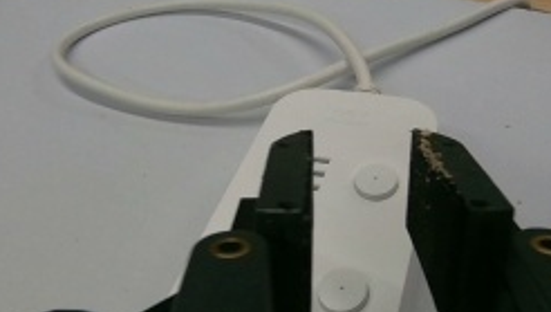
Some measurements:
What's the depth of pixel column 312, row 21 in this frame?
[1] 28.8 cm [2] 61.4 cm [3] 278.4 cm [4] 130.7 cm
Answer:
1
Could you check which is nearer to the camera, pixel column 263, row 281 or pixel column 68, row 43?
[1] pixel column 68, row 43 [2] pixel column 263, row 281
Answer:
2
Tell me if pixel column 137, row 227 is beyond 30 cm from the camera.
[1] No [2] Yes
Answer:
1
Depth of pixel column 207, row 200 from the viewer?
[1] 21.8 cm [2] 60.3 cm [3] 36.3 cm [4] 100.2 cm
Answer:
1
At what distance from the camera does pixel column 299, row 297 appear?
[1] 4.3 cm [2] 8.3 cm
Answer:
2
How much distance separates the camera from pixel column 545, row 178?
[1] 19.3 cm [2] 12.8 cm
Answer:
1
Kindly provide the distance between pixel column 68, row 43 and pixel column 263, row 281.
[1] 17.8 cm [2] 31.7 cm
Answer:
2
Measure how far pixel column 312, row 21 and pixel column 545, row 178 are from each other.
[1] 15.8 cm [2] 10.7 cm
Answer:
1
